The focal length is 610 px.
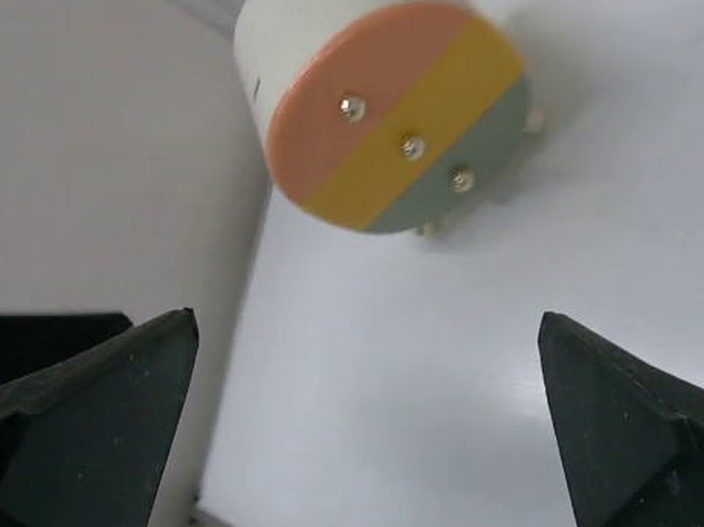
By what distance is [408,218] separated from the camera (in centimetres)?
58.5

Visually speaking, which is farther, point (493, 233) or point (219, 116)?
point (219, 116)

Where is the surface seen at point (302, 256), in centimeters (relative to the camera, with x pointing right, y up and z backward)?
(-6.4, 0.9, -80.0)

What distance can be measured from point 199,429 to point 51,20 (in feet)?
1.90

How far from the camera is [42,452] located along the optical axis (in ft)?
0.29

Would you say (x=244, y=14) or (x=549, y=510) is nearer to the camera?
(x=549, y=510)

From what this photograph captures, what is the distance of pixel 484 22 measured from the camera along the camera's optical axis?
0.46 meters

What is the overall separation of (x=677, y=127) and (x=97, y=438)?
519 millimetres

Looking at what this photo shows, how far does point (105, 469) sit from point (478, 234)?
1.747 feet

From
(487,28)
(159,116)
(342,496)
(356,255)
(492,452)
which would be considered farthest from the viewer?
(159,116)

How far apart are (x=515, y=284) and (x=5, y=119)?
2.024ft

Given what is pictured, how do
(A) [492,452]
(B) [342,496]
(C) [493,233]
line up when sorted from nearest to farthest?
1. (A) [492,452]
2. (C) [493,233]
3. (B) [342,496]

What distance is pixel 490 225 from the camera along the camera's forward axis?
1.972ft

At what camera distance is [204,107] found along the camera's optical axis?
35.74 inches

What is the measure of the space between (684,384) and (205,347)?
86.3cm

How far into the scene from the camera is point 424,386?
24.03 inches

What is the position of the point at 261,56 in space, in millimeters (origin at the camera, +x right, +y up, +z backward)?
(-76, 174, -507)

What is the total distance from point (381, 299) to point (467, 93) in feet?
0.87

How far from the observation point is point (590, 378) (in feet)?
0.36

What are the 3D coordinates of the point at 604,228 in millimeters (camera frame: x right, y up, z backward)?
(220, 30, -514)

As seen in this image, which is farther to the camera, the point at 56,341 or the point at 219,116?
the point at 219,116

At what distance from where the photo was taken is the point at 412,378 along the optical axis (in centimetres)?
62.2

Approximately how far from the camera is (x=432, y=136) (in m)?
0.52
